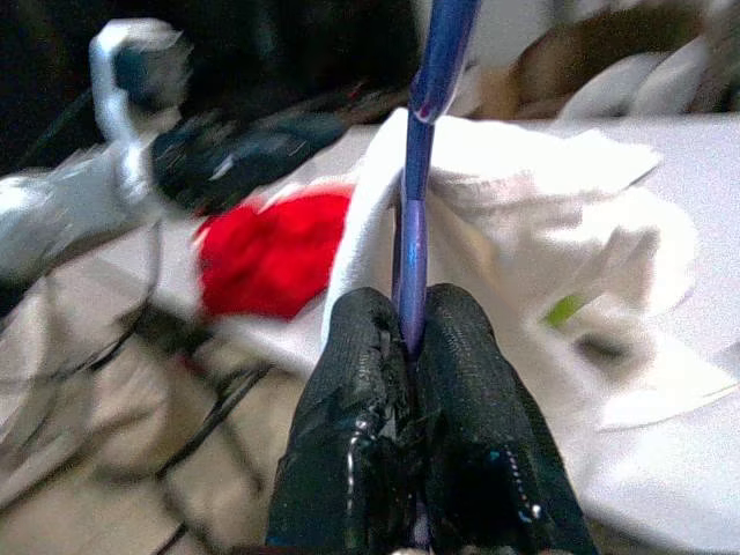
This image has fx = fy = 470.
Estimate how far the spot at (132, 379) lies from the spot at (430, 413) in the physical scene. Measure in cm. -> About 108.3 centimetres
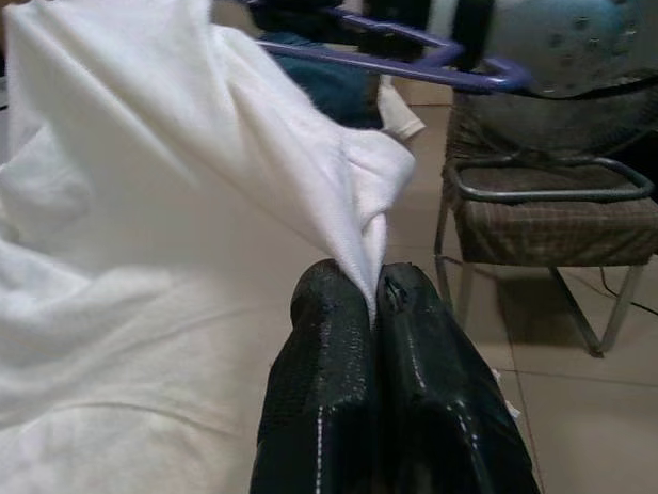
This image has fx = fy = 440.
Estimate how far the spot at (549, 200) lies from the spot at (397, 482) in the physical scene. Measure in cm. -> About 100.9 centimetres
